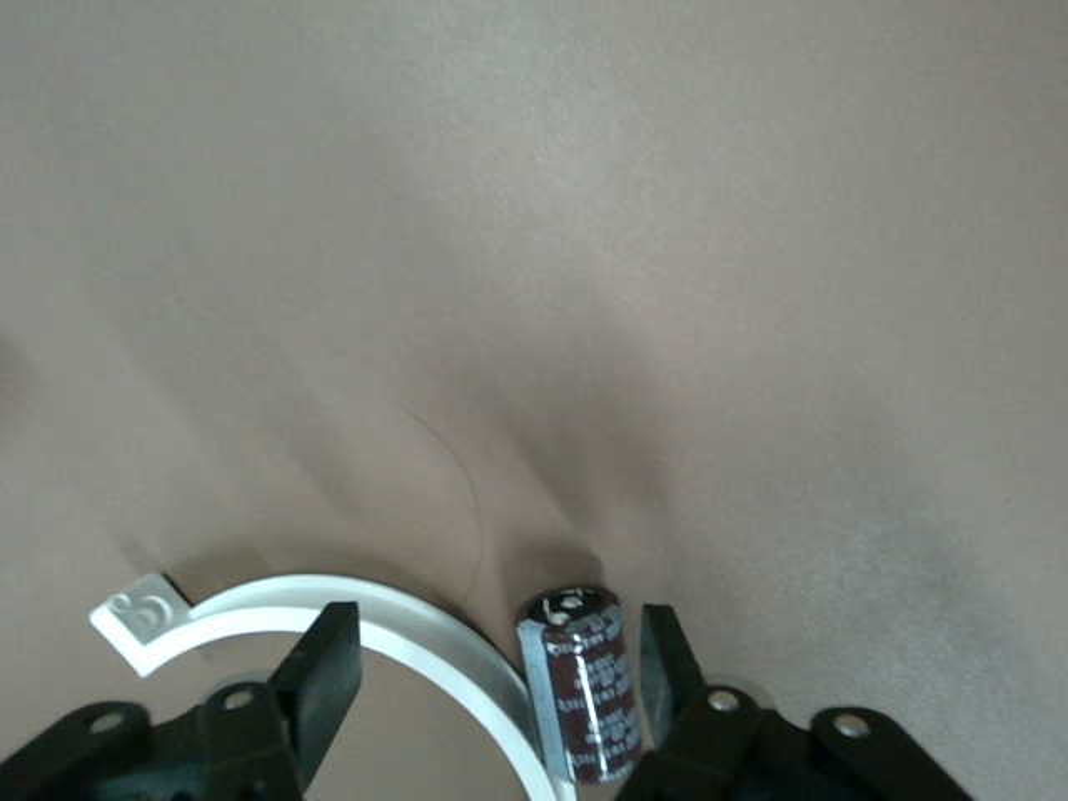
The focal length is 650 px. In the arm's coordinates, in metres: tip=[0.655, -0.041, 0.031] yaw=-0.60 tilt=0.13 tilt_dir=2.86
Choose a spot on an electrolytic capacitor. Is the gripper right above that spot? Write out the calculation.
Electrolytic capacitor: at (583, 685)
Where the gripper would land: (515, 607)
Offset right in the picture ≈ 0.021 m
Offset up in the picture ≈ -0.013 m
Picture right, in the arm's axes = (cos(yaw), sin(yaw)) = (cos(-0.60), sin(-0.60)) = (0.825, -0.565)
Picture up, in the arm's axes = (-sin(yaw), cos(yaw)) = (0.565, 0.825)
Move = offset right × picture right + offset up × picture up = 0.021 × (0.825, -0.565) + (-0.013) × (0.565, 0.825) = (0.010, -0.023) m
New position = tip + move = (0.655, -0.041) + (0.010, -0.023) = (0.665, -0.064) m
Distance to move = √(0.010² + (-0.023)²) = 0.025 m
Lined up (within 0.02 m)? 0.025 ≥ 0.02, so no
